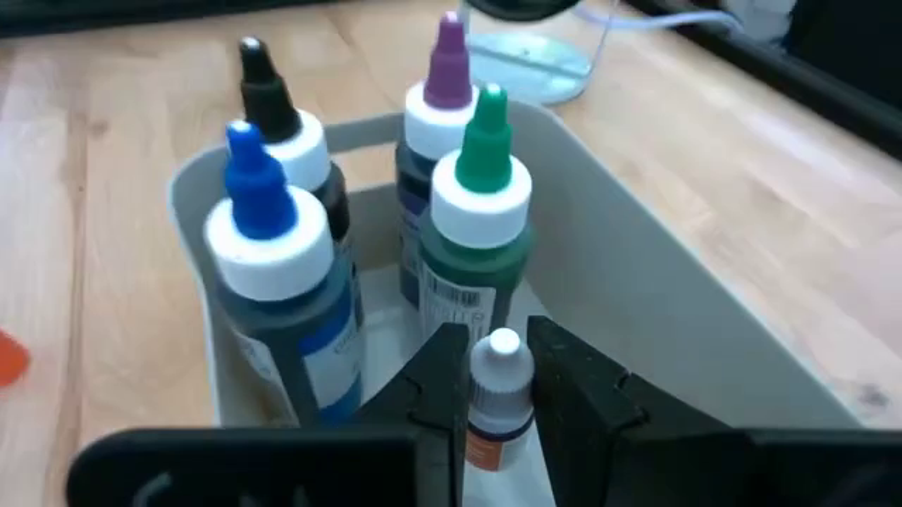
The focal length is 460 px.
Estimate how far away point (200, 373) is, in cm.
18.5
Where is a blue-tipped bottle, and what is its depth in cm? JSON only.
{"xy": [286, 302], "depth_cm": 11.2}
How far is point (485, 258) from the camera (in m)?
0.126
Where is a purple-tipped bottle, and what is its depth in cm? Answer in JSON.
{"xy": [440, 103], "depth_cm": 13.7}
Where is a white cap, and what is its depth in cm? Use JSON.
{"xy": [274, 268], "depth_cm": 10.0}
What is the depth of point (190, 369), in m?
0.186
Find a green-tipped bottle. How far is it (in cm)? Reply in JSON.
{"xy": [474, 223], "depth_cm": 11.6}
